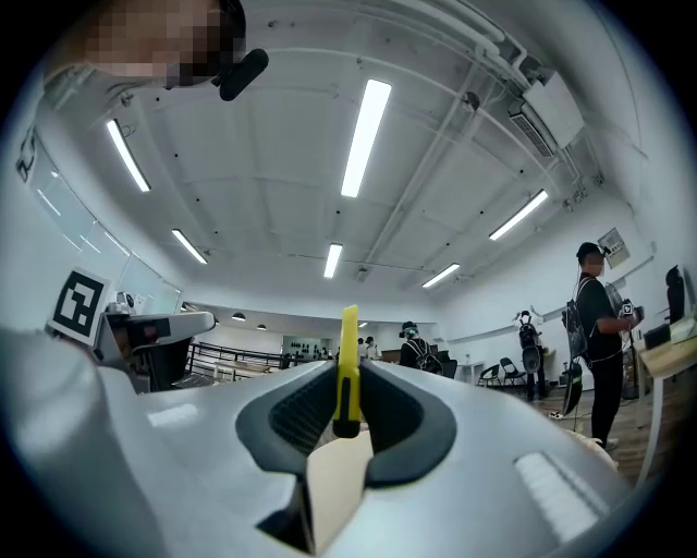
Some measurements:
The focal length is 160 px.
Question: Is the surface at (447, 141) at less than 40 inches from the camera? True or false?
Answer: false

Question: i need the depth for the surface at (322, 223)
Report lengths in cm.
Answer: 348.4 centimeters

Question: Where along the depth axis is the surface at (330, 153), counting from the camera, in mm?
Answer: 2137 millimeters

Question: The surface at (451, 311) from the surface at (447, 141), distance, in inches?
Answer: 196.4 inches

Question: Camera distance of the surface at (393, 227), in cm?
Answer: 331.8 centimeters

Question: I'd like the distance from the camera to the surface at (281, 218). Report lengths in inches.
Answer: 131.0 inches

